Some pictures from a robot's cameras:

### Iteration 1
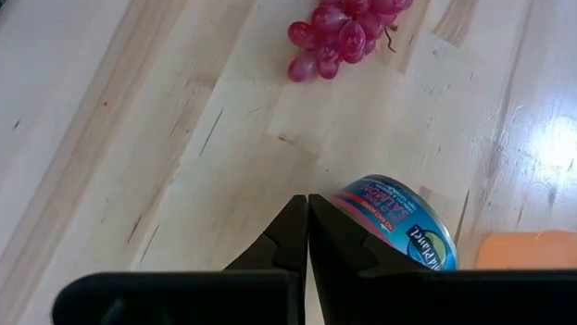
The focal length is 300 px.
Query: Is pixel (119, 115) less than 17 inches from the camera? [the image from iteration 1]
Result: Yes.
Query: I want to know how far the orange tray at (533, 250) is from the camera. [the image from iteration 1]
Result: 8.0 inches.

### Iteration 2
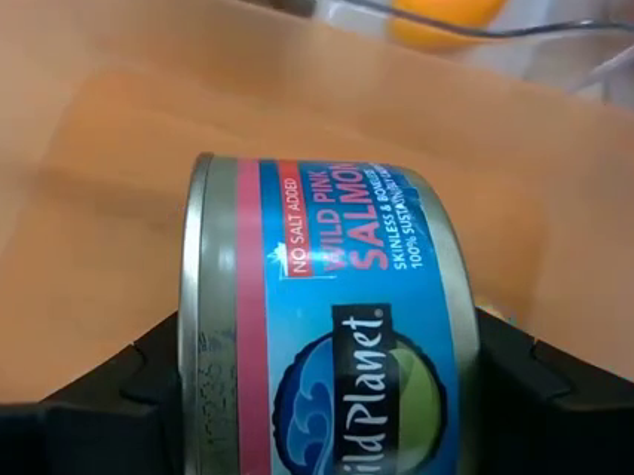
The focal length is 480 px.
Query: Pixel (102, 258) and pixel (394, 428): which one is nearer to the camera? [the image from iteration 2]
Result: Pixel (394, 428).
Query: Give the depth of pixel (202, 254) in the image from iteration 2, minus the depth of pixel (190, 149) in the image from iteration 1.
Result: -5.2 inches.

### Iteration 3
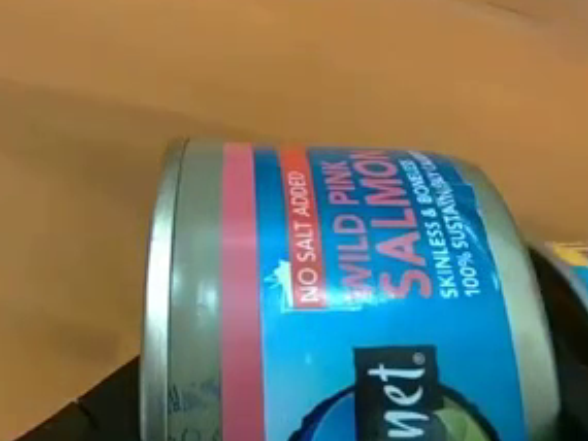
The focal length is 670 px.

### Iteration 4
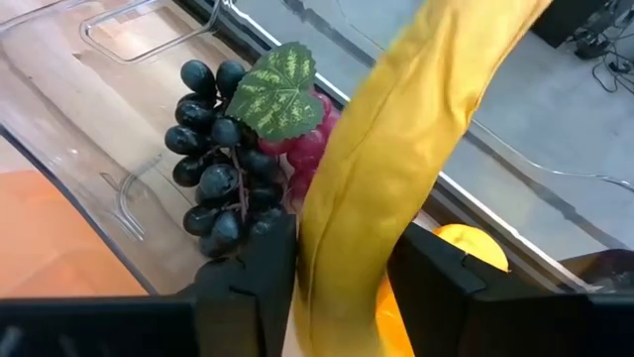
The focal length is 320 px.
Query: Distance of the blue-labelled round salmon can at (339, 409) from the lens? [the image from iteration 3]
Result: 2.6 inches.
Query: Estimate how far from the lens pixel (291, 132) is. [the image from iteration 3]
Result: 6.6 inches.
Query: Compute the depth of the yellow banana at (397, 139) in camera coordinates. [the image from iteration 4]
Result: 3.0 inches.
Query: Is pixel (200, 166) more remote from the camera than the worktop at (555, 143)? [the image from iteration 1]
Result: No.
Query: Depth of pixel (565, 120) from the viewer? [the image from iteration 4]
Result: 68.1 inches.
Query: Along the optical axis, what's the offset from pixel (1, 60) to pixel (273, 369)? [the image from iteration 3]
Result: -3.9 inches.
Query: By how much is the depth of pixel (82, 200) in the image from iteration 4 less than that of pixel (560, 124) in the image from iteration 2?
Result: 1.5 inches.
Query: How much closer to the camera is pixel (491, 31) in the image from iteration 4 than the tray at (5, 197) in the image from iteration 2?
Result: 5.5 inches.
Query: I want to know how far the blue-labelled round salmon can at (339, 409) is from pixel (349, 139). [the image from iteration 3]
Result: 4.3 inches.
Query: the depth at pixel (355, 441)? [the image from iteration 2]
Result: 2.7 inches.
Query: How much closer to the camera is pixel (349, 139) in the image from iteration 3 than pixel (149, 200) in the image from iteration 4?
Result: 1.3 inches.
